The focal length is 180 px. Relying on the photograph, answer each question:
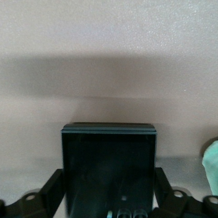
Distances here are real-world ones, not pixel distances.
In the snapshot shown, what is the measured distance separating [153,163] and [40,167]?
0.331ft

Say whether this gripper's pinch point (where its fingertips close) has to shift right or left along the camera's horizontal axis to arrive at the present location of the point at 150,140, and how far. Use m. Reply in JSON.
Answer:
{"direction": "right", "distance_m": 0.031}

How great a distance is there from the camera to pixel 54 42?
0.124 metres

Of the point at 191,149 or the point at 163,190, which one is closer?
the point at 163,190

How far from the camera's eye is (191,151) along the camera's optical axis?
139 mm

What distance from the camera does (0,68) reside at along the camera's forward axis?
0.443ft

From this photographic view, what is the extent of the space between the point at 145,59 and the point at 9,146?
0.443 feet

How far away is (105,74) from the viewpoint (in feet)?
0.418

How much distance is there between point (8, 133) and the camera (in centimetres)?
15.3

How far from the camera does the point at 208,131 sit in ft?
0.433

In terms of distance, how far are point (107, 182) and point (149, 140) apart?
47 millimetres

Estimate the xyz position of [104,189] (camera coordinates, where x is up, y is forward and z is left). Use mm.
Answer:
(-65, 141, 3)

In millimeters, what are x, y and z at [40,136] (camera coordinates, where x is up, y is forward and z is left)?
(-23, 151, 57)

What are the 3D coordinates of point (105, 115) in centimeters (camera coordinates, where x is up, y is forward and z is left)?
(-0.6, 13.8, 0.3)

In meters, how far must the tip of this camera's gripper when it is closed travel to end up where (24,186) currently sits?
0.082

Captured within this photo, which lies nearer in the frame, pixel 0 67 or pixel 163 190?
pixel 163 190

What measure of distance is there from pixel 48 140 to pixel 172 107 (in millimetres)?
105

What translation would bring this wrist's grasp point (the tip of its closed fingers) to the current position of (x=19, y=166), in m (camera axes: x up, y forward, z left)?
(0.008, 0.000, 0.082)

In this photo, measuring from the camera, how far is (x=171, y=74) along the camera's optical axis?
122mm

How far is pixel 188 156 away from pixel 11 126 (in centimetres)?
15.0

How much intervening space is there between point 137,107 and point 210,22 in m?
0.074

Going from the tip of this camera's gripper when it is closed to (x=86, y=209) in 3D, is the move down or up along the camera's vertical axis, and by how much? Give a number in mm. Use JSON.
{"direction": "down", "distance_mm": 22}

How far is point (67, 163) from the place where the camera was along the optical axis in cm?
13.9

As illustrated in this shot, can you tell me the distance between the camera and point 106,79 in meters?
0.128
